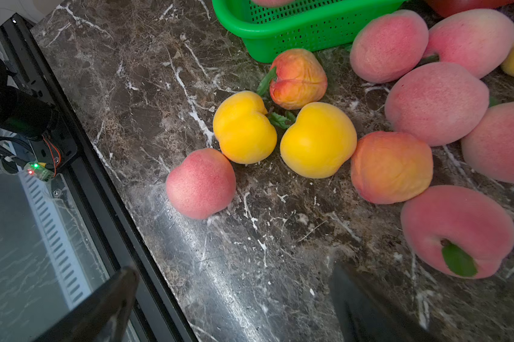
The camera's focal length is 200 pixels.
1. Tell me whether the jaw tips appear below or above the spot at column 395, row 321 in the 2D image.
above
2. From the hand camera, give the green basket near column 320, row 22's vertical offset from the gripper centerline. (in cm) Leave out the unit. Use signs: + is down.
-11.4
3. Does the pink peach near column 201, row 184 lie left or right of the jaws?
left
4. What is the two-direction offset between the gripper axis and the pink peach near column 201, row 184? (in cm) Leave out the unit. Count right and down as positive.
[-3.8, 3.2]
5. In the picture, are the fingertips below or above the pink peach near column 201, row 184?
below
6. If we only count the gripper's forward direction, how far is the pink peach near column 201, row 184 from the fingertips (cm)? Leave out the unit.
12.1
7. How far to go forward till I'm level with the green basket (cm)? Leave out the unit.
19.5
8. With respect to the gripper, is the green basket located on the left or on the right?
right
